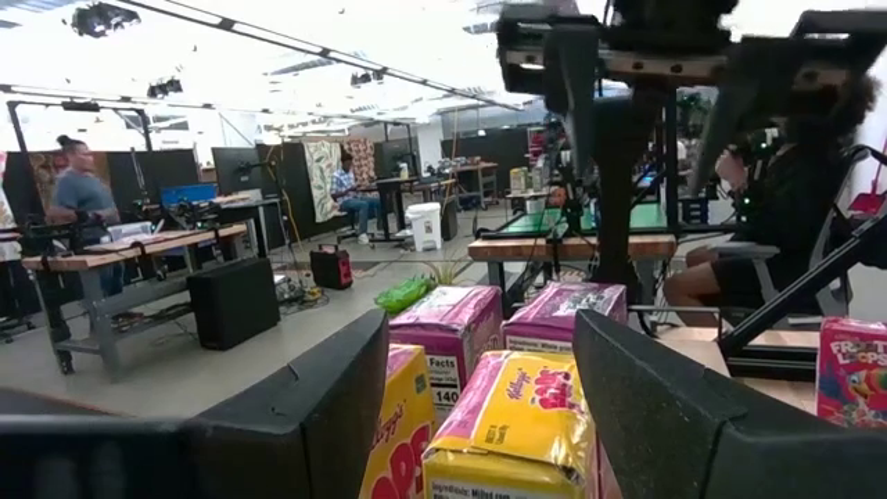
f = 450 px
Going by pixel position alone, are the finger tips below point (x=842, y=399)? no
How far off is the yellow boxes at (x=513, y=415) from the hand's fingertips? approximately 3.7 centimeters
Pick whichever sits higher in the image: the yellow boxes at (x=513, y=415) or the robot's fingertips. the robot's fingertips
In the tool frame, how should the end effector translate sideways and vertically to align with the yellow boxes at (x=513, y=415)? right by 1.0 centimeters, down by 3.4 centimeters
